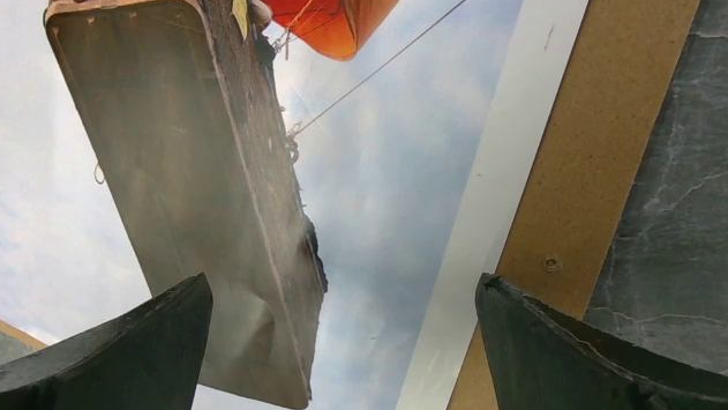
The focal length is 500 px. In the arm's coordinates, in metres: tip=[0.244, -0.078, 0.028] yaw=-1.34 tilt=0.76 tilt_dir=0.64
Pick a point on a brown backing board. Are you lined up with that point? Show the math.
Brown backing board: pixel (565, 183)
Going straight down, the gripper lands at: (365, 268)
Gap right in the picture ≈ 0.061 m
Gap up in the picture ≈ 0.031 m
Picture right, in the arm's axes = (cos(yaw), sin(yaw)) = (cos(-1.34), sin(-1.34)) = (0.229, -0.973)
Picture up, in the arm's axes = (-sin(yaw), cos(yaw)) = (0.973, 0.229)
Move = gap right * picture right + gap up * picture up = 0.061 * (0.229, -0.973) + 0.031 * (0.973, 0.229) = (0.044, -0.052) m
Target = tip + move = (0.244, -0.078) + (0.044, -0.052) = (0.288, -0.130) m
Distance to move = sqrt(0.044^2 + (-0.052)^2) = 0.068 m
Lined up (within 0.02 m)? 0.068 >= 0.02, so no
